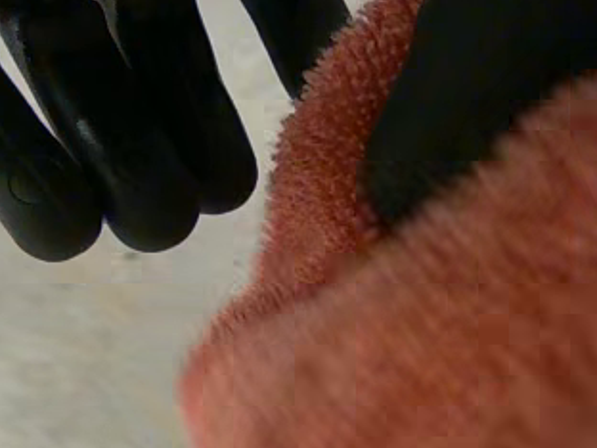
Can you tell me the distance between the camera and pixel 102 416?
1.827 feet

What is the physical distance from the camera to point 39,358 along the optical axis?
22.58 inches

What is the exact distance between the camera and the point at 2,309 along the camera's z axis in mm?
591

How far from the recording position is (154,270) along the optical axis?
580 millimetres

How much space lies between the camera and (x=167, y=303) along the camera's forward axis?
1.875ft

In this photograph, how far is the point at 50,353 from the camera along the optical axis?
0.574 meters

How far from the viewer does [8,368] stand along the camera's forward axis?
576mm
